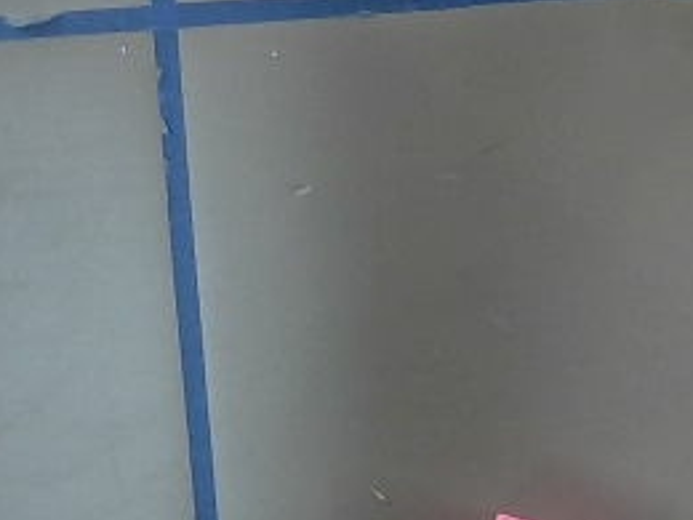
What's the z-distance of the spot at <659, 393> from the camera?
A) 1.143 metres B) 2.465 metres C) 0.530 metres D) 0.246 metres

C

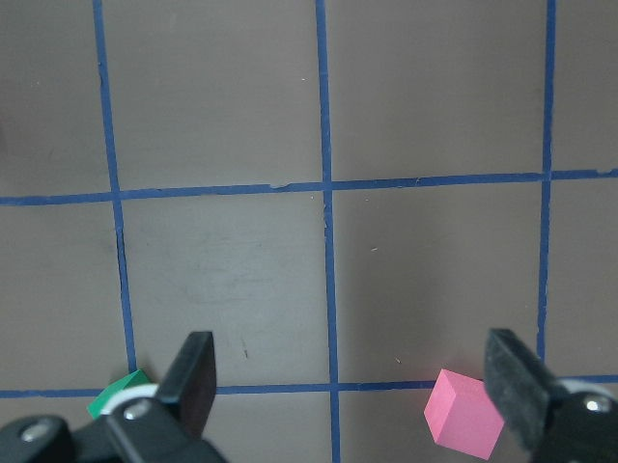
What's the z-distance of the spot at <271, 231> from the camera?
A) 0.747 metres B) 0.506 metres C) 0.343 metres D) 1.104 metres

B

